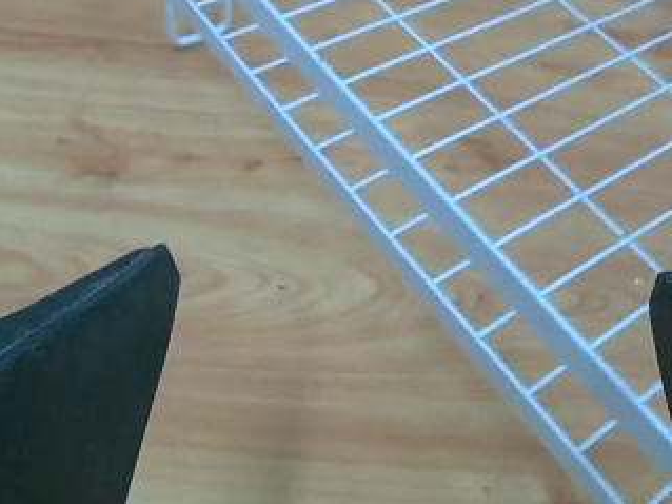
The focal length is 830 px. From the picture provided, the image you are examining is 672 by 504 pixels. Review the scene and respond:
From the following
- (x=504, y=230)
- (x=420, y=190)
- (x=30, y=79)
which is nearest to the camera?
(x=420, y=190)

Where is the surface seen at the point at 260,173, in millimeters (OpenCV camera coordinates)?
(-35, -37, 394)

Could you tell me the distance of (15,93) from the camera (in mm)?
417

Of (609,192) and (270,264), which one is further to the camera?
(609,192)

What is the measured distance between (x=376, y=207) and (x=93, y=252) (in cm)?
12.6

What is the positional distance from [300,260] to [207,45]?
0.133 meters

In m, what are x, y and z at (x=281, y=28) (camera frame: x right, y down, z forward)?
(-0.020, -0.081, 0.297)

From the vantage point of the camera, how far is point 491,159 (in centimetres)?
40.5

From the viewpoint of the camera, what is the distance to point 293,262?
36.8 centimetres

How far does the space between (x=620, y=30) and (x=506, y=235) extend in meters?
0.174

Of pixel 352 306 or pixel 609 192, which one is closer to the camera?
pixel 352 306

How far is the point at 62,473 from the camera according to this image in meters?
0.112

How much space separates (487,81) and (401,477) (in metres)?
0.222

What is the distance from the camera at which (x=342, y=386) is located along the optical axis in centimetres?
33.6

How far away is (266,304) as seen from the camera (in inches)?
14.01

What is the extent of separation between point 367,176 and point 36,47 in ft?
0.624

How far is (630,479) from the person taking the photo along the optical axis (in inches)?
12.48

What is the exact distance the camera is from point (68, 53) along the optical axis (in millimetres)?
434

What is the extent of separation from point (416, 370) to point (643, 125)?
193 mm

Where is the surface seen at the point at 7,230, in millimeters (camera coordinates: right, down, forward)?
(-142, -10, 372)

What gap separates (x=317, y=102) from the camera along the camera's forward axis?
411mm

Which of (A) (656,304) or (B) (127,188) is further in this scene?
(B) (127,188)

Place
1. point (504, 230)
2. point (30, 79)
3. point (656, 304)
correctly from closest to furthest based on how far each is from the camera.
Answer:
point (656, 304)
point (504, 230)
point (30, 79)
